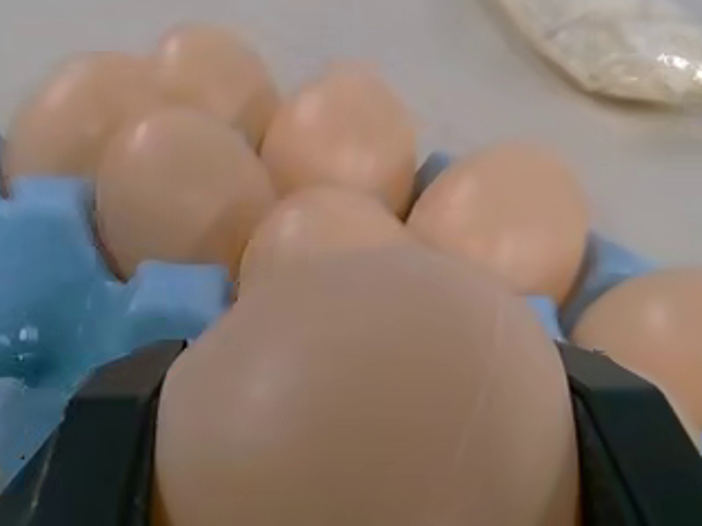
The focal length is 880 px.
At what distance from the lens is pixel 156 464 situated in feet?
0.225

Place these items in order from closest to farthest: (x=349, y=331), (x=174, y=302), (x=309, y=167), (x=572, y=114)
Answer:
(x=349, y=331) → (x=174, y=302) → (x=309, y=167) → (x=572, y=114)

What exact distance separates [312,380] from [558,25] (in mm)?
360

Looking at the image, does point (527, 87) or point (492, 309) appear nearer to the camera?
point (492, 309)

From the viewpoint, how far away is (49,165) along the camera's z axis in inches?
8.44

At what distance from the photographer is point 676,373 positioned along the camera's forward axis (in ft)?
0.613

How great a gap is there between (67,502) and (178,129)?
144 millimetres

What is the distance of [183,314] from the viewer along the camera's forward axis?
6.29 inches

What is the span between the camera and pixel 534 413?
0.069 m

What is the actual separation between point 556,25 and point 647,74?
4.8cm

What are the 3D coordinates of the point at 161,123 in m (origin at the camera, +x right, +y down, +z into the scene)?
(-0.043, -0.031, 0.197)

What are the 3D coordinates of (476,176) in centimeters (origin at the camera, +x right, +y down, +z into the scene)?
(3.1, -2.1, 22.2)

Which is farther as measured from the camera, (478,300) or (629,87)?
(629,87)

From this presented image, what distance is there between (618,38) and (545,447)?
34.4 centimetres

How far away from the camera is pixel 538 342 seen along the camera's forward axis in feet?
0.250

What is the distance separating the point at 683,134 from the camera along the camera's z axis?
0.371m

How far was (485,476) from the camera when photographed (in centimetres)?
6.5

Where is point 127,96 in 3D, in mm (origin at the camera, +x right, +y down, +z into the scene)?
(-58, -43, 227)

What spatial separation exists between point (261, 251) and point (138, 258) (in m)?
0.034

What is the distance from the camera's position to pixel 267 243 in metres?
0.166

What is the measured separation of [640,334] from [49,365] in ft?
0.420

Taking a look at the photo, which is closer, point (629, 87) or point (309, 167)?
point (309, 167)

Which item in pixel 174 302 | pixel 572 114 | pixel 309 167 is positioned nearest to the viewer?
pixel 174 302
